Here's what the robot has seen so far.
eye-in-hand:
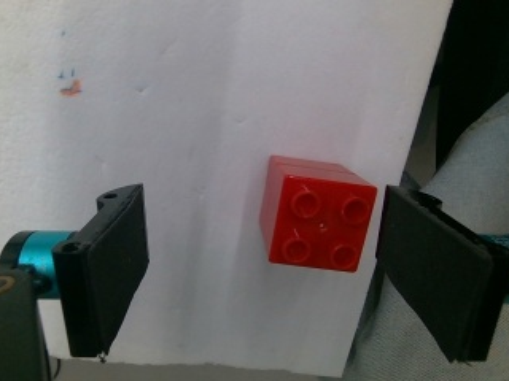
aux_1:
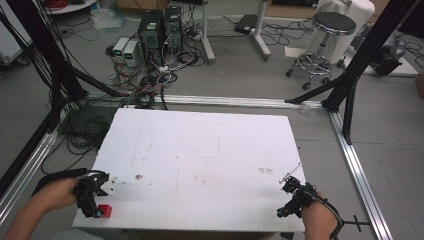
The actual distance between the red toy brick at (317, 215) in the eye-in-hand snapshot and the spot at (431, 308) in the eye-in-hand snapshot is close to 1.8 in.
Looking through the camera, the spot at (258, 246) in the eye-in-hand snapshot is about 6.5 in away.
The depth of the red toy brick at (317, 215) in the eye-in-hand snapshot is 4.7 in.
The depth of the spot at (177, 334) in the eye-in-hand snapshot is 6.8 in.
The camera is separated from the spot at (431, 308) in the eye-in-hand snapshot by 3.2 in.
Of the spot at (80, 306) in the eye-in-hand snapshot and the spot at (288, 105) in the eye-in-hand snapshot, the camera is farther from the spot at (288, 105) in the eye-in-hand snapshot.
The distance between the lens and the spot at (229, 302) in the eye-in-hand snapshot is 6.7 in.
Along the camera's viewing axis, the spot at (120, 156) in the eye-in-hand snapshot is 5.9 in out.
